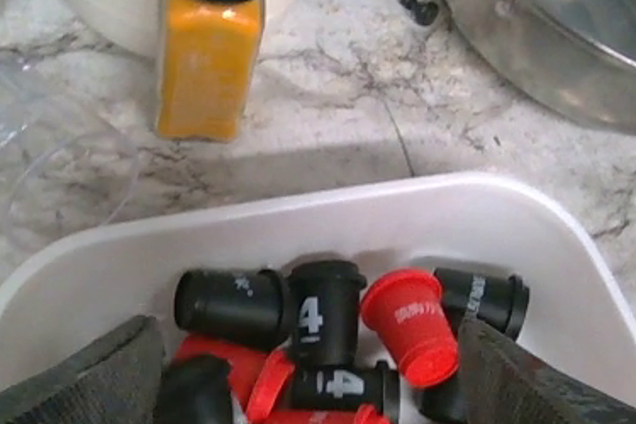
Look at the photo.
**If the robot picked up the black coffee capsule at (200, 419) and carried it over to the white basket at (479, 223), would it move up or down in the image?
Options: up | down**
up

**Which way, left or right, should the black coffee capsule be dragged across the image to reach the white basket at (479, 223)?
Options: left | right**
right

